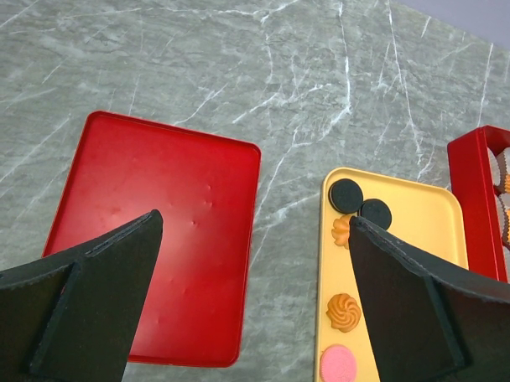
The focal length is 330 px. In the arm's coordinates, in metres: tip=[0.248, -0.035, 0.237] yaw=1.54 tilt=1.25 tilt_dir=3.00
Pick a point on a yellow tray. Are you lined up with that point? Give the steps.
Yellow tray: pixel (425, 210)
Spot straight below the gripper: (195, 267)
Error right in the picture ≈ 0.311 m
Error up in the picture ≈ 0.092 m
Picture right, in the arm's axes = (cos(yaw), sin(yaw)) = (cos(1.54), sin(1.54)) = (0.031, 1.000)
Picture up, in the arm's axes = (-sin(yaw), cos(yaw)) = (-1.000, 0.031)
Move = error right × picture right + error up × picture up = 0.311 × (0.031, 1.000) + 0.092 × (-1.000, 0.031) = (-0.082, 0.314) m
Target = tip + move = (0.248, -0.035) + (-0.082, 0.314) = (0.166, 0.279) m
Length of the move = √((-0.082)² + 0.314²) = 0.325 m
Lined up (within 0.02 m)? 0.325 ≥ 0.02, so no
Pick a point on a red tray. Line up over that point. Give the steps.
Red tray: pixel (137, 166)
Spot straight below the gripper: (195, 267)
Error right in the picture ≈ -0.074 m
Error up in the picture ≈ 0.107 m
Picture right, in the arm's axes = (cos(yaw), sin(yaw)) = (cos(1.54), sin(1.54)) = (0.031, 1.000)
Picture up, in the arm's axes = (-sin(yaw), cos(yaw)) = (-1.000, 0.031)
Move = error right × picture right + error up × picture up = -0.074 × (0.031, 1.000) + 0.107 × (-1.000, 0.031) = (-0.109, -0.071) m
Target = tip + move = (0.248, -0.035) + (-0.109, -0.071) = (0.139, -0.106) m
Length of the move = √((-0.109)² + (-0.071)²) = 0.130 m
Lined up before moving (within 0.02 m)? 0.130 ≥ 0.02, so no
